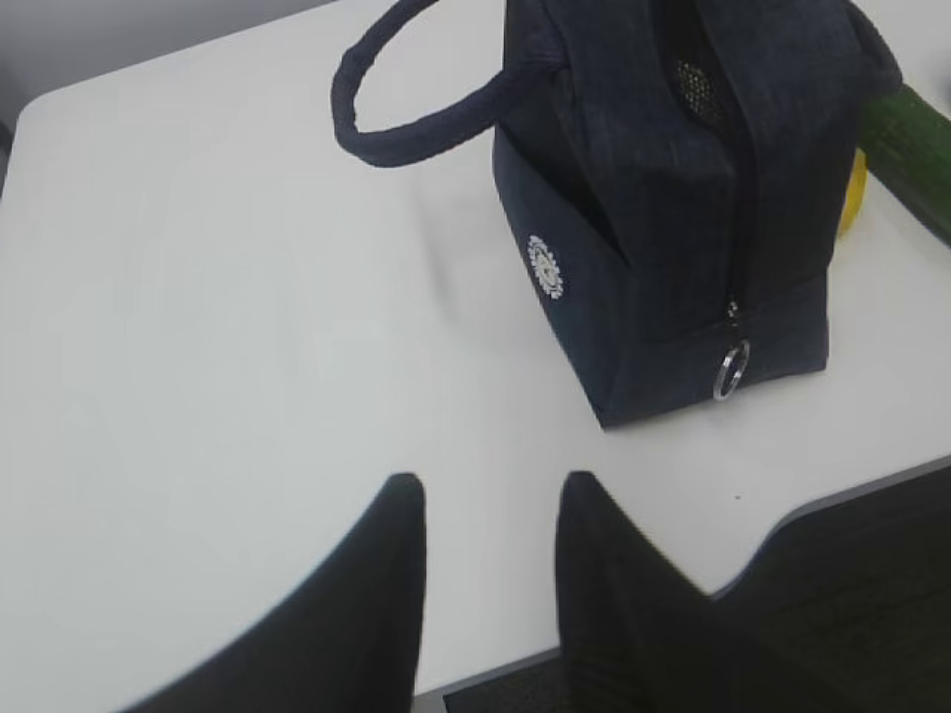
### If this shot were printed on clear film and looked at from the front, would the cucumber at pixel column 907, row 134 appear on the right or left of the handle strap at pixel column 413, row 141?
A) right
B) left
A

### If the aim is to nudge the cucumber at pixel column 907, row 134 so it ends up further from the round white logo at pixel column 543, row 260, should the gripper contact the cucumber at pixel column 907, row 134 on its left or right side from the camera's perspective?
A) left
B) right
A

